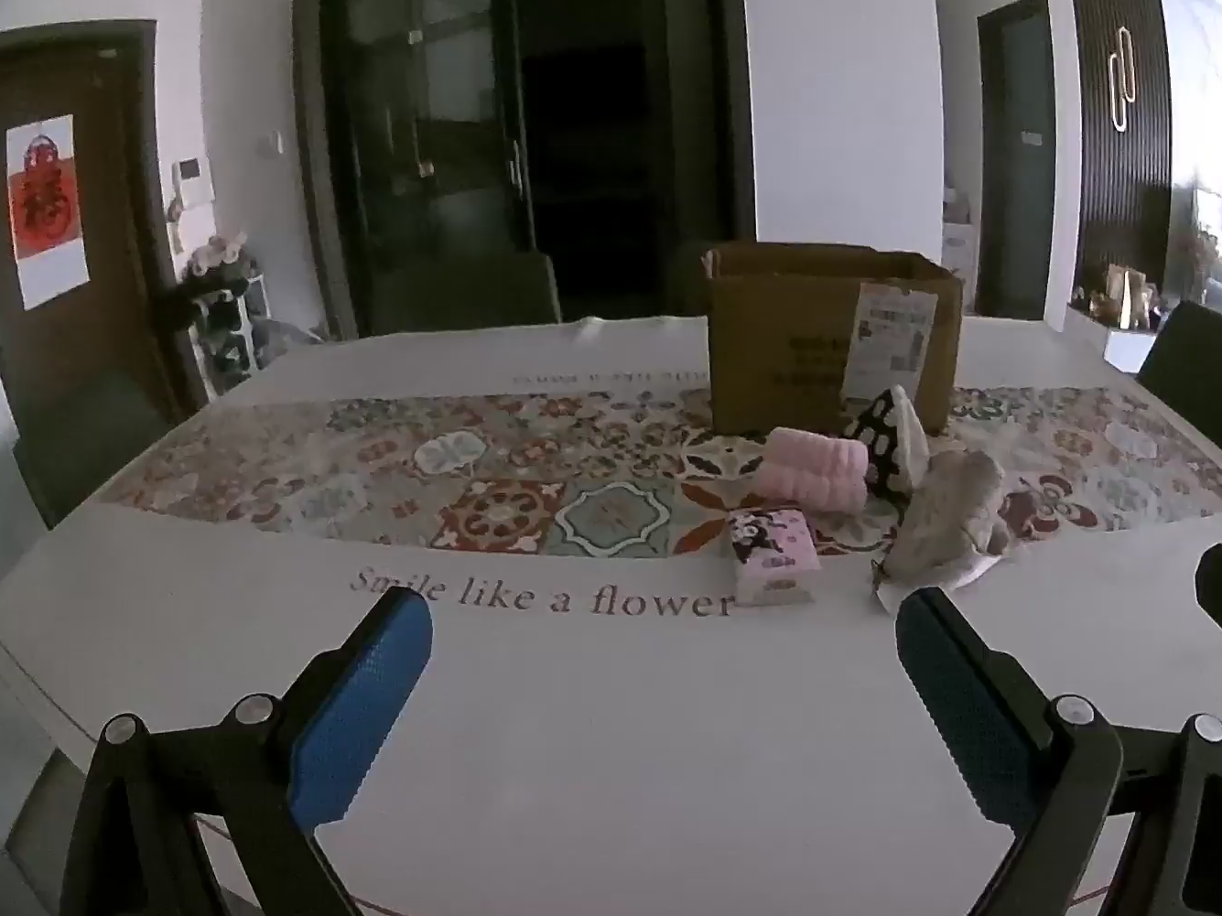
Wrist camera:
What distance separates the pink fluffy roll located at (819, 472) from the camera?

37.8 centimeters

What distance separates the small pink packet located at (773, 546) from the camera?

34.3 centimeters

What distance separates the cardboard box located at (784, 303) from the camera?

46.5 centimeters

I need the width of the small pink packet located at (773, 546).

5.0 centimeters

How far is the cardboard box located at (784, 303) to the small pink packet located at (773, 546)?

22.2 centimeters

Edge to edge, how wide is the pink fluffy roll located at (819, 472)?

5.1 centimeters

